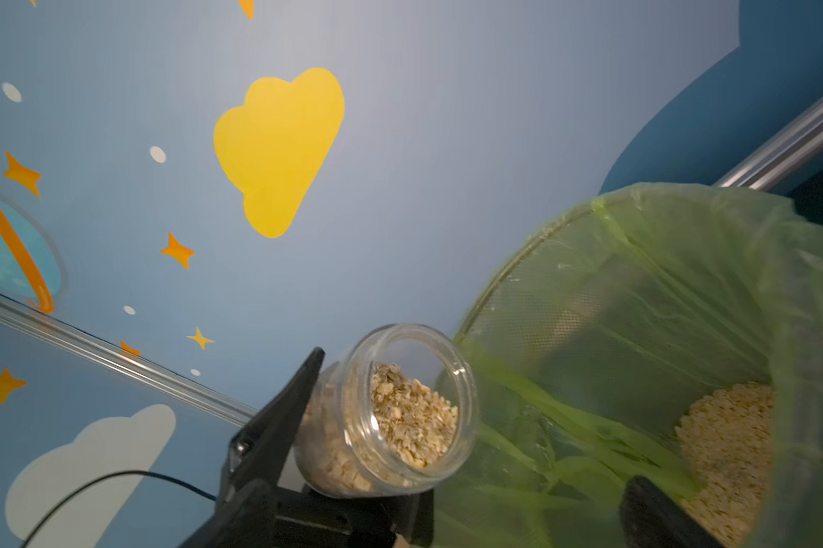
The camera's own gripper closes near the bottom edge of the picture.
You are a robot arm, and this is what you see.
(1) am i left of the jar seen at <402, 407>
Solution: Nope.
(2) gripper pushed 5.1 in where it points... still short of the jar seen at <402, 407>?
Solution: Nope.
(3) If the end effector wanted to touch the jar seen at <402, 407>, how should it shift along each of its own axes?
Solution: Left 0.8 in; down 1.8 in; forward 3.3 in.
